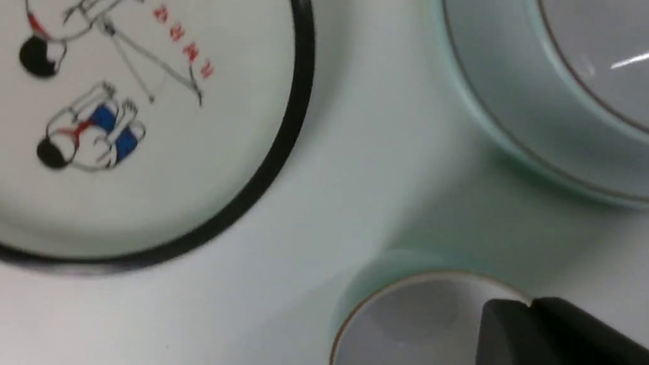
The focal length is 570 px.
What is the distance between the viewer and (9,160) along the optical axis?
231mm

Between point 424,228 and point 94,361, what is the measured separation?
15.8cm

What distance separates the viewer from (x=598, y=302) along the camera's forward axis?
245 mm

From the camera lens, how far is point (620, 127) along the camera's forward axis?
8.86 inches

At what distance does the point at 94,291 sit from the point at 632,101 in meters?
0.233

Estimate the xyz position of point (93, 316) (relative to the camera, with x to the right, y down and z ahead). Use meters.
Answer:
(-0.102, 0.059, 0.248)

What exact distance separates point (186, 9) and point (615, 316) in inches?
8.55

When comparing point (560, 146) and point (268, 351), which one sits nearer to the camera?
point (560, 146)

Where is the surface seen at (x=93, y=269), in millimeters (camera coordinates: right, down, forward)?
(-91, 34, 222)

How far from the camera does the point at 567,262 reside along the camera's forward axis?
243 mm

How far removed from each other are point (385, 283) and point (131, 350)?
11.6 cm

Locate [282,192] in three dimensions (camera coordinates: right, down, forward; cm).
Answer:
(-1.8, 0.4, 23.9)

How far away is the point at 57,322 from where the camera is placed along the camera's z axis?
0.816ft

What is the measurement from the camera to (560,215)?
0.788 ft

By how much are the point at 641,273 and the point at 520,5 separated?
4.85 inches

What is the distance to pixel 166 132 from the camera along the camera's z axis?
0.230 meters

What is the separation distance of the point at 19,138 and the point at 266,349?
0.447 feet

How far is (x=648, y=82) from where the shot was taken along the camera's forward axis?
0.738 ft

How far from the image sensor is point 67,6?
0.223 metres

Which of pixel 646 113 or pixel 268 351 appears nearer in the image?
pixel 646 113

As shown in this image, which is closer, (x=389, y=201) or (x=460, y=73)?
(x=460, y=73)
